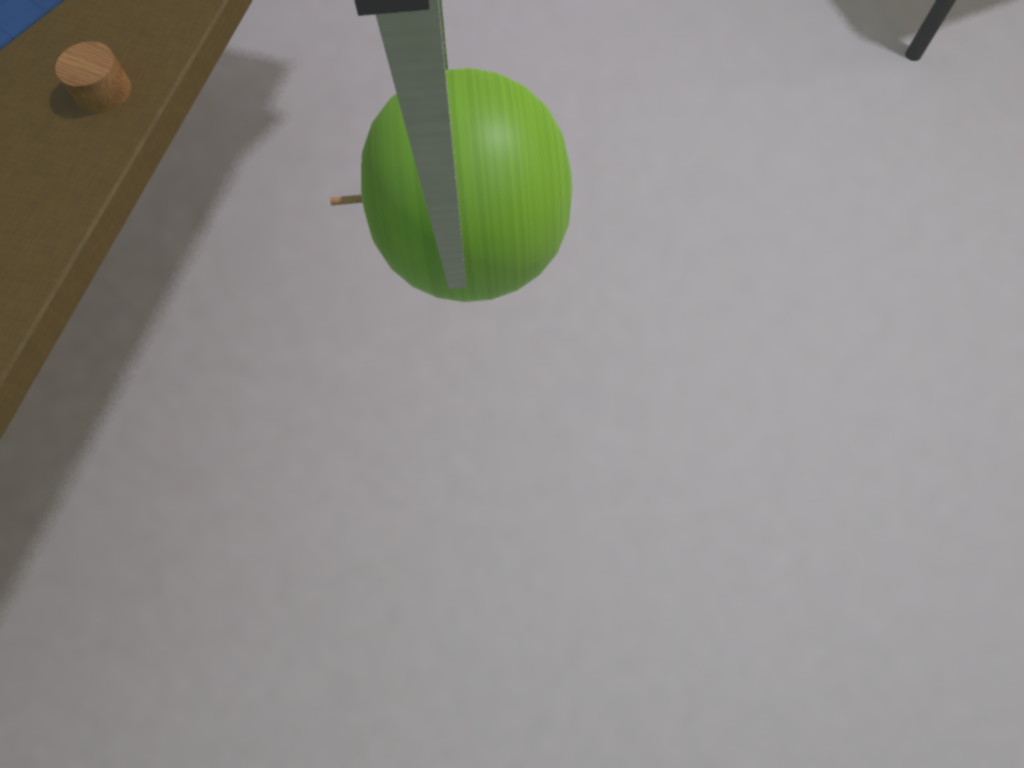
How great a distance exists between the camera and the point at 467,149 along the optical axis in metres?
0.21

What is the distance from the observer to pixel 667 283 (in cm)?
122.1

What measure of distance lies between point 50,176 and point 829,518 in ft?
3.21

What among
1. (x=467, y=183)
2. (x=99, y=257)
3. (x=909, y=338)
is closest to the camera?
(x=467, y=183)

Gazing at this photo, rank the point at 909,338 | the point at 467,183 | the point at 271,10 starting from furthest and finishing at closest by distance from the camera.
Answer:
the point at 271,10
the point at 909,338
the point at 467,183

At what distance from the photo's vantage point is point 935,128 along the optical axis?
1326mm

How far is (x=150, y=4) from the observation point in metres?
0.62

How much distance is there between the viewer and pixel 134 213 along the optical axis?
1.28m

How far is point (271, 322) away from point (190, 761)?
1.977 ft

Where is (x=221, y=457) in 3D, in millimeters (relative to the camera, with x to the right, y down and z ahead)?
(-411, 104, 1123)

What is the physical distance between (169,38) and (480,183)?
0.52 m

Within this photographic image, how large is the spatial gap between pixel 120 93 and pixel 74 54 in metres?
0.04

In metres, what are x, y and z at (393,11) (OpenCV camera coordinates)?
(-0.015, -0.048, 0.103)

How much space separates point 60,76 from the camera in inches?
22.10

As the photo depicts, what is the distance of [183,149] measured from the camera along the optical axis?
1327 millimetres

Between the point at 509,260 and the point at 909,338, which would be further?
the point at 909,338

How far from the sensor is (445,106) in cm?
15.0

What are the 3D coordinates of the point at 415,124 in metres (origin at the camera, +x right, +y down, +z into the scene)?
(-0.019, -0.050, 0.154)

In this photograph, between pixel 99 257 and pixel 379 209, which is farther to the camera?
pixel 99 257

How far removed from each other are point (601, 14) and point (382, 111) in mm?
1354

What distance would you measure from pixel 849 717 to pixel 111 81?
1.03 m

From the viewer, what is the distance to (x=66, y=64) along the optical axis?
56.5 cm

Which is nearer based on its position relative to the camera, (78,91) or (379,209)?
(379,209)
